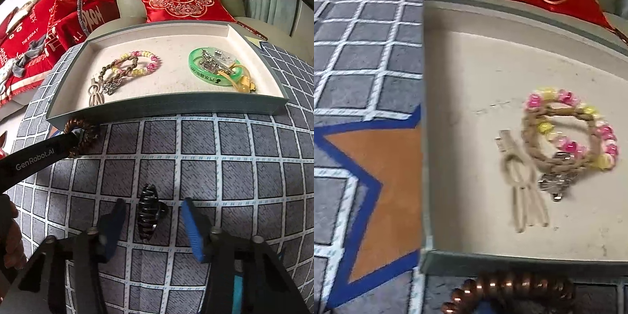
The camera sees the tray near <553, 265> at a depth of 100 millimeters.
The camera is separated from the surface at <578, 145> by 179 millimeters.
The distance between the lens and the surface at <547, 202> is 153 millimeters.
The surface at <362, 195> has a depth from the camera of 132 millimeters.
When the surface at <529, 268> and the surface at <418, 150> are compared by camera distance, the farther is the surface at <418, 150>.
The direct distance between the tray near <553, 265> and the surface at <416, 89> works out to 137 millimeters.
